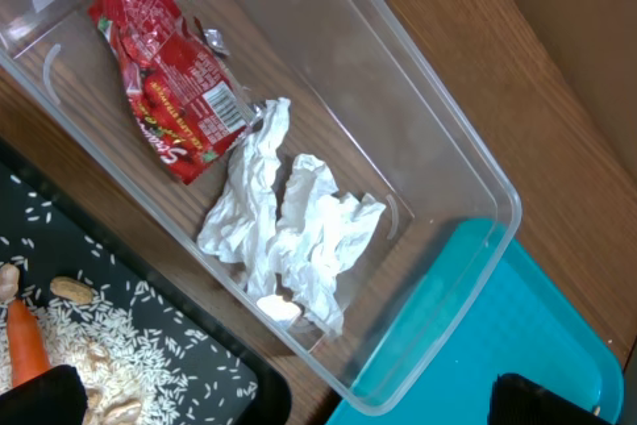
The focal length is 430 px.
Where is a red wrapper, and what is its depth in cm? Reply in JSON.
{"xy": [183, 100], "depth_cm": 28.1}
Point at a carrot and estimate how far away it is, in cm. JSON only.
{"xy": [28, 354], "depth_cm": 24.4}
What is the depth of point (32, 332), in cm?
24.8
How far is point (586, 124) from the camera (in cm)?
48.2
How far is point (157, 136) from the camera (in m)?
0.269
